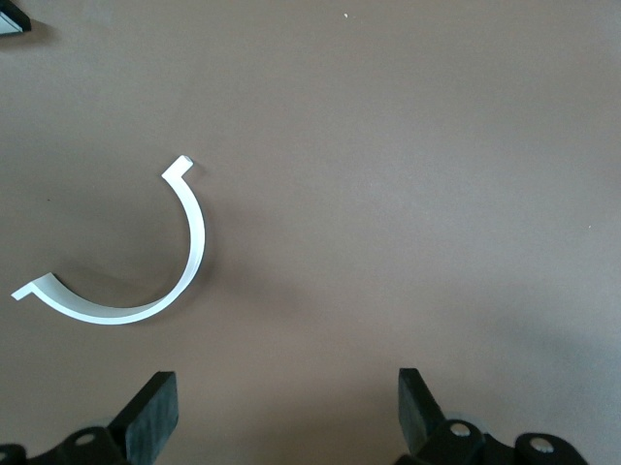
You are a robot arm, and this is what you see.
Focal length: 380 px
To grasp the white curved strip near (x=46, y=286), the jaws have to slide left.
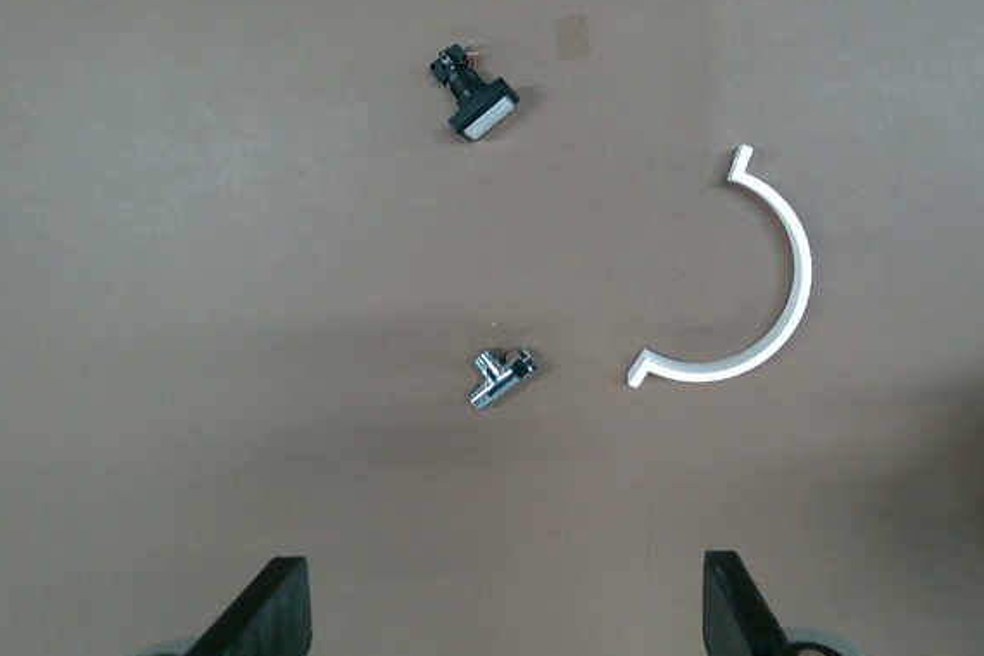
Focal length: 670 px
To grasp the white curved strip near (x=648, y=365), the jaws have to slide right.
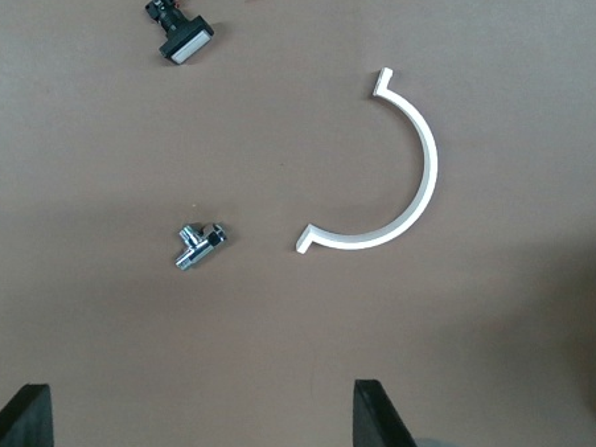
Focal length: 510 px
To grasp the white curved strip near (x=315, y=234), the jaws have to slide right.
